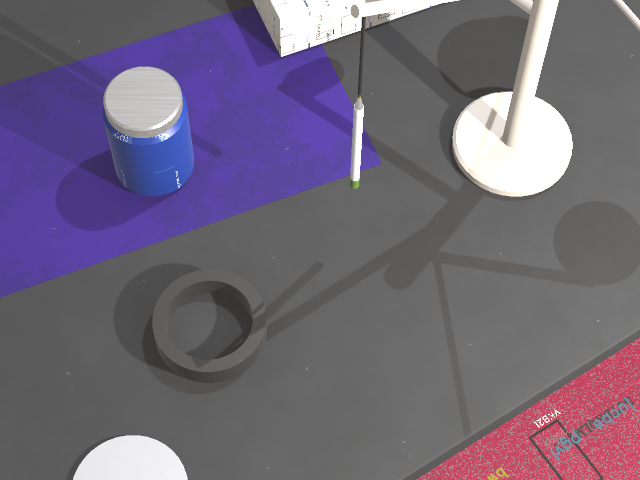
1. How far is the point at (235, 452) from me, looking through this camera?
116.4 cm.
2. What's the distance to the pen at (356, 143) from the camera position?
112.1 cm.
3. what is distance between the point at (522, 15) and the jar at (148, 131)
42.8 cm.
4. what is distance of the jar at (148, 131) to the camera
118.7 cm.
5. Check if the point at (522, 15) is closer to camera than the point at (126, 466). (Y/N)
N.
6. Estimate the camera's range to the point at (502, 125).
130.8 cm.
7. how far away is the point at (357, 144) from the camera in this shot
112.3 cm.
